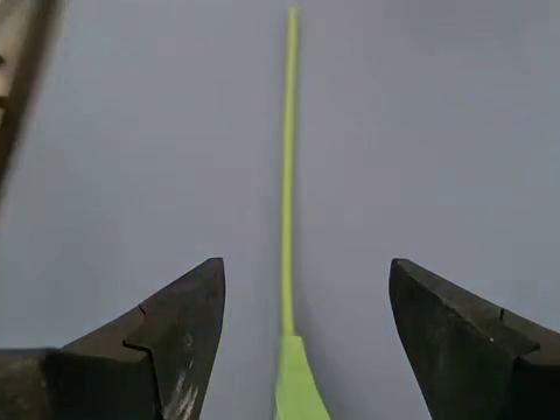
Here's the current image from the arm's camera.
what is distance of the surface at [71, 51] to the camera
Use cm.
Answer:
21
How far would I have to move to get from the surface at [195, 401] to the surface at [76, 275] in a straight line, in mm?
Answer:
111
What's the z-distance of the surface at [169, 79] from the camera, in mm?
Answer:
199
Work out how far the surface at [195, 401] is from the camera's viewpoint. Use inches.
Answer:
3
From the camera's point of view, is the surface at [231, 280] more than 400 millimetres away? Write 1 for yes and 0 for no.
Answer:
0
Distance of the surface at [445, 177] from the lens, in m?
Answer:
0.18
